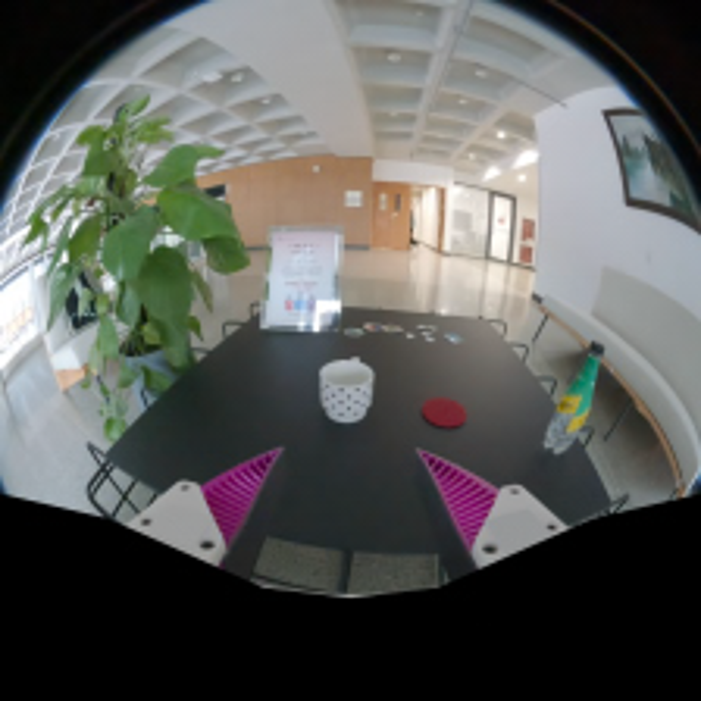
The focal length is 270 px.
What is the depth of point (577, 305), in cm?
215.6
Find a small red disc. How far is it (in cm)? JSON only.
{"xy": [442, 411], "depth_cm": 48.9}
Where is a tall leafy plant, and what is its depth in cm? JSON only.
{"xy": [133, 251], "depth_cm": 37.2}
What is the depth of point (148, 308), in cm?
53.0
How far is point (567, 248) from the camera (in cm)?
223.5
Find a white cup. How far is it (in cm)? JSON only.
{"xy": [345, 389], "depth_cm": 42.7}
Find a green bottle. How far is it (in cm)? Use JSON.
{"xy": [574, 399], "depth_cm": 32.3}
